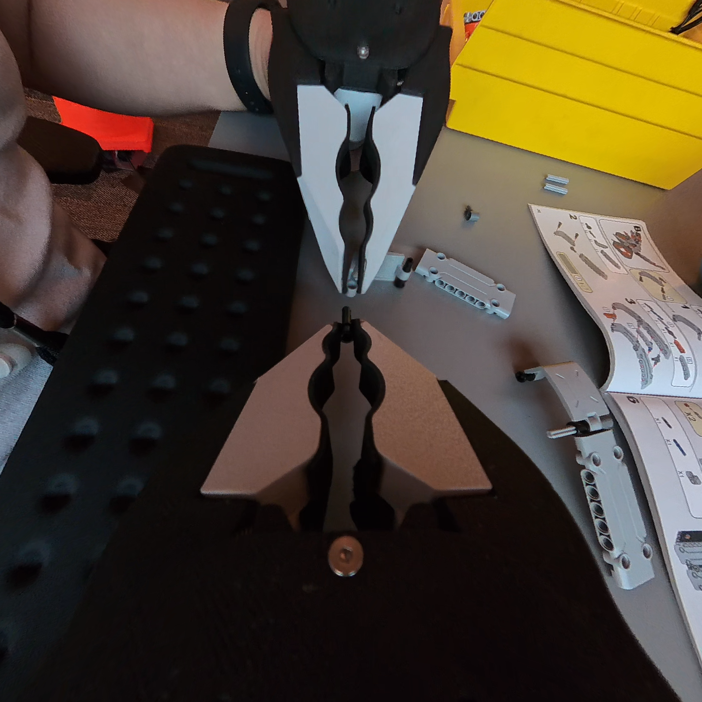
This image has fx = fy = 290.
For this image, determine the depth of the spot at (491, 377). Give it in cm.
18.8
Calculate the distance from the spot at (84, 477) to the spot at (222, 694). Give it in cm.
11.4
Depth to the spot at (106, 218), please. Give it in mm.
1010
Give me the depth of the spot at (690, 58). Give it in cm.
22.9
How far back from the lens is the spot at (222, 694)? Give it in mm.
37
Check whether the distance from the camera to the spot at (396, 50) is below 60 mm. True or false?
False.
